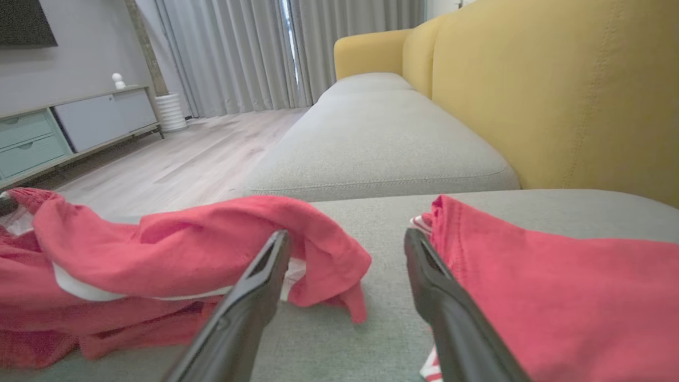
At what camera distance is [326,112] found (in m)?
0.990

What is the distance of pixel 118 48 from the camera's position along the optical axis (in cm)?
269.1

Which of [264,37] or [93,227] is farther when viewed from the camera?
[264,37]

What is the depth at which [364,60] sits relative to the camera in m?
2.546

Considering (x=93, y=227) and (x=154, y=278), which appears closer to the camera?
(x=154, y=278)

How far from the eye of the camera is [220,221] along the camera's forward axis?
16.4 cm

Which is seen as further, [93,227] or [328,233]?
[93,227]

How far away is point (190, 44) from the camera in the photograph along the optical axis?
3.418 metres

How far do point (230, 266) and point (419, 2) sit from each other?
3.663 m

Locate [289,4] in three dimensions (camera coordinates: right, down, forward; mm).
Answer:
(-540, -2007, 3198)

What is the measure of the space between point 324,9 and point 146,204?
281.0 centimetres

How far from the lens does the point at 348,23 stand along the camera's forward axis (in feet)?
10.534

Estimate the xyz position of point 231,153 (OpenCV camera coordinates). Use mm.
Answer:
(-764, -265, 2036)

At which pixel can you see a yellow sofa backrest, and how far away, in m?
(577, 91), 0.417 m

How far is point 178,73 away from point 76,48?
1.302 metres

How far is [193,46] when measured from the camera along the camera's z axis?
342.6cm

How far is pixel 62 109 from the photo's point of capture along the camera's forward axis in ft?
6.032

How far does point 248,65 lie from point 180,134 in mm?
1192
